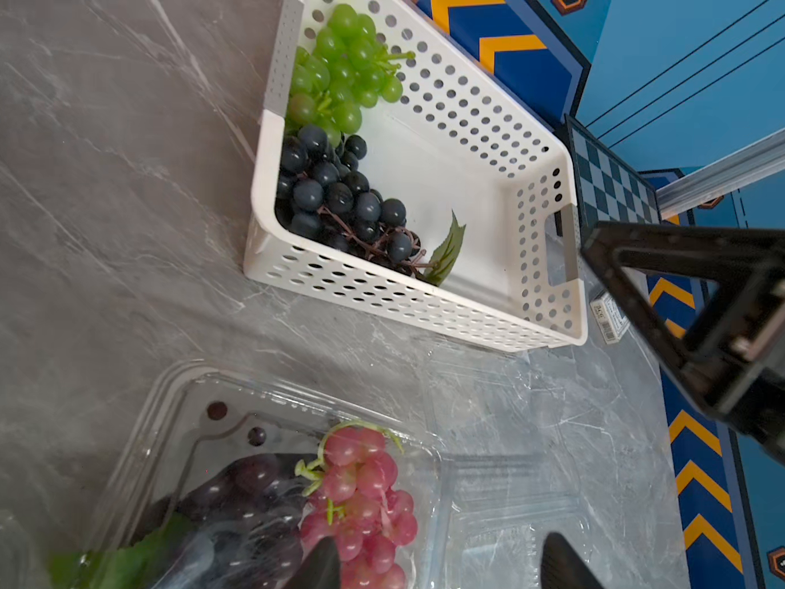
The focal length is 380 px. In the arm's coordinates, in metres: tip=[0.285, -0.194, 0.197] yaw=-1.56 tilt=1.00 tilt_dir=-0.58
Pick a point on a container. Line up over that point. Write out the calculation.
Container: pixel (218, 416)
Spot straight below the gripper: (279, 515)
Error right in the image ≈ -0.033 m
Error up in the image ≈ 0.038 m
Image right, in the arm's axes = (cos(yaw), sin(yaw)) = (cos(-1.56), sin(-1.56)) = (0.011, -1.000)
Image up, in the arm's axes = (-sin(yaw), cos(yaw)) = (1.000, 0.011)
Move = error right * image right + error up * image up = -0.033 * (0.011, -1.000) + 0.038 * (1.000, 0.011) = (0.038, 0.033) m
Target = tip + move = (0.285, -0.194) + (0.038, 0.033) = (0.323, -0.161) m
Length of the move = sqrt(0.038^2 + 0.033^2) = 0.050 m
Already lined up (within 0.02 m)? 0.050 >= 0.02, so no
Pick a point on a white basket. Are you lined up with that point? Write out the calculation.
White basket: pixel (462, 153)
Spot straight below the gripper: (279, 515)
Error right in the image ≈ 0.165 m
Error up in the image ≈ 0.317 m
Image right, in the arm's axes = (cos(yaw), sin(yaw)) = (cos(-1.56), sin(-1.56)) = (0.011, -1.000)
Image up, in the arm's axes = (-sin(yaw), cos(yaw)) = (1.000, 0.011)
Move = error right * image right + error up * image up = 0.165 * (0.011, -1.000) + 0.317 * (1.000, 0.011) = (0.319, -0.162) m
Target = tip + move = (0.285, -0.194) + (0.319, -0.162) = (0.604, -0.356) m
Length of the move = sqrt(0.319^2 + (-0.162)^2) = 0.358 m
Lined up (within 0.02 m)? 0.358 >= 0.02, so no
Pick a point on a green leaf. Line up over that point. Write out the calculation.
Green leaf: pixel (442, 259)
Spot straight below the gripper: (279, 515)
Error right in the image ≈ 0.105 m
Error up in the image ≈ 0.163 m
Image right, in the arm's axes = (cos(yaw), sin(yaw)) = (cos(-1.56), sin(-1.56)) = (0.011, -1.000)
Image up, in the arm's axes = (-sin(yaw), cos(yaw)) = (1.000, 0.011)
Move = error right * image right + error up * image up = 0.105 * (0.011, -1.000) + 0.163 * (1.000, 0.011) = (0.164, -0.103) m
Target = tip + move = (0.285, -0.194) + (0.164, -0.103) = (0.449, -0.297) m
Length of the move = sqrt(0.164^2 + (-0.103)^2) = 0.194 m
Already lined up (within 0.02 m)? 0.194 >= 0.02, so no
